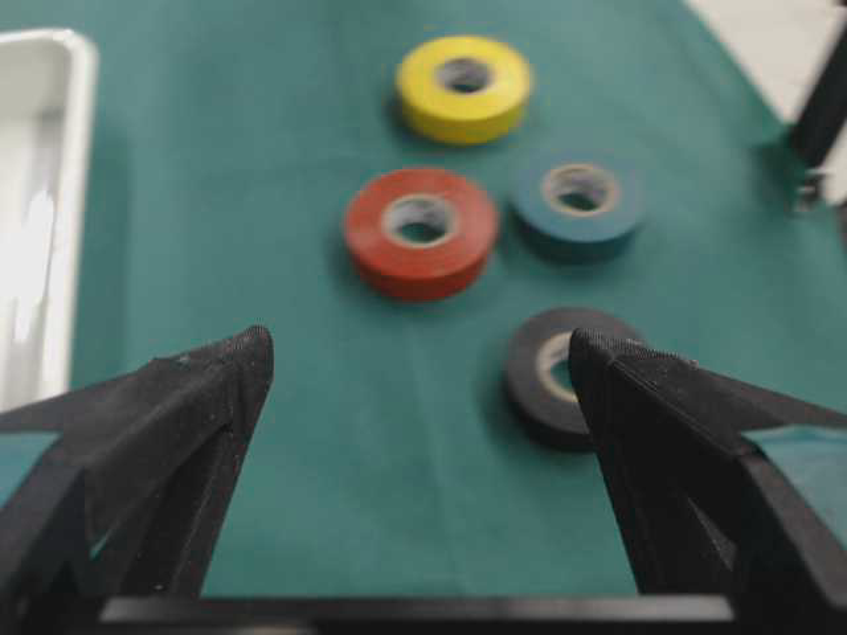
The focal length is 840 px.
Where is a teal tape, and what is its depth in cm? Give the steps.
Location: (577, 199)
Opposite edges: (515, 206), (643, 206)
Size in the image = 643 − 515 = 128 px
Physical size ≈ 6.6 cm
Depth = focal length × physical size / size in the image = 840 × 6.6 / 128 = 43.3 cm
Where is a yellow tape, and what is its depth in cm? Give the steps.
Location: (463, 85)
Opposite edges: (399, 89), (531, 89)
Size in the image = 531 − 399 = 132 px
Physical size ≈ 7.6 cm
Depth = focal length × physical size / size in the image = 840 × 7.6 / 132 = 48.4 cm
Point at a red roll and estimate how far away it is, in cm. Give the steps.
Location: (430, 197)
Opposite edges: (346, 234), (495, 234)
Size in the image = 495 − 346 = 149 px
Physical size ≈ 7.4 cm
Depth = focal length × physical size / size in the image = 840 × 7.4 / 149 = 41.7 cm
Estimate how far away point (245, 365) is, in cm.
14.6
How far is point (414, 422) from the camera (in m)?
0.38
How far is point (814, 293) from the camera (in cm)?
42.3
